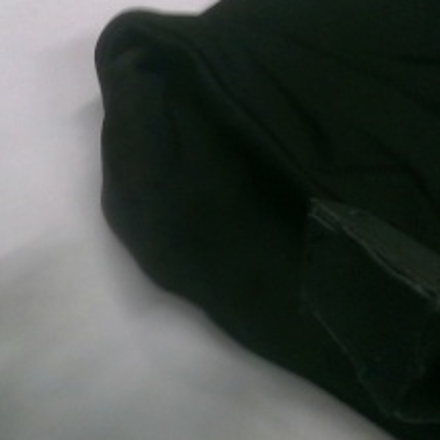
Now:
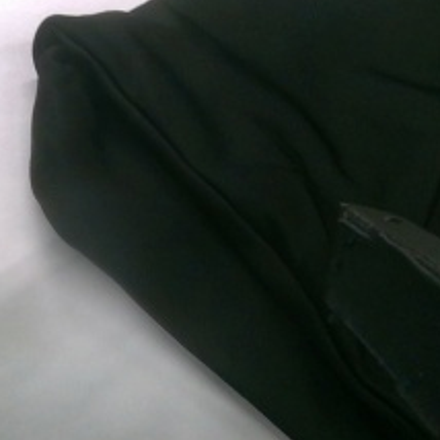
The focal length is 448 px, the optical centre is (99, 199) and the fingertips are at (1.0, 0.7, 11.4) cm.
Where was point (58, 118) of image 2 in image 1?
[130, 124]
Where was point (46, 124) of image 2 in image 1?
[116, 132]
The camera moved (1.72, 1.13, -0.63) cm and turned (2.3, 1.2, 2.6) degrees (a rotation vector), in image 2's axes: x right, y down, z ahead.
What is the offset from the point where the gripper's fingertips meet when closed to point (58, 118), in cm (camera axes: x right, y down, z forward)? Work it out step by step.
Match in image 1: (130, 124)
Lens distortion: small
Without the rotation = (130, 124) rotated by (-2.3, -1.2, -2.6) degrees = (117, 141)
Disparity in x = 117 - 58 = 59 px
Pixels from centre = 117 - 99 = 18 px
Depth = (focal length * move right - pixels from centre * move ahead) / disparity = (448 * 1.72 - 18 * (-0.63)) / 59 = (770.56 - (-11.34)) / 59 = 781.9 / 59 = 13.3 cm
Right of the camera = (x - centre x) * depth / focal length = (58 - 99) * 13.3 / 448 = -1.2 cm
Down from the camera = (y - centre y) * depth / focal length = (118 - 199) * 13.3 / 448 = -2.4 cm
From the fingertips = (right, down, depth) - fingertips = (-1.2, -2.4, 13.3) - (1.0, 0.7, 11.4) = (-2.2, -3.1, 1.9) cm
Would the fingertips close on that exact spot? no
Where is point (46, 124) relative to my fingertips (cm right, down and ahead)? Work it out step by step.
Match in image 1: (116, 132)
Lens distortion: small
Without the rotation = (116, 132) rotated by (-2.3, -1.2, -2.6) degrees = (104, 150)
Disparity in x = 104 - 46 = 58 px
Pixels from centre = 104 - 99 = 5 px
Depth = (focal length * move right - pixels from centre * move ahead) / disparity = (448 * 1.72 - 5 * (-0.63)) / 58 = (770.56 - (-3.15)) / 58 = 773.71 / 58 = 13.3 cm
Right of the camera = (x - centre x) * depth / focal length = (46 - 99) * 13.3 / 448 = -1.6 cm
Down from the camera = (y - centre y) * depth / focal length = (124 - 199) * 13.3 / 448 = -2.2 cm
From the fingertips = (right, down, depth) - fingertips = (-1.6, -2.2, 13.3) - (1.0, 0.7, 11.4) = (-2.6, -2.9, 1.9) cm
Would the fingertips close on that exact spot? no
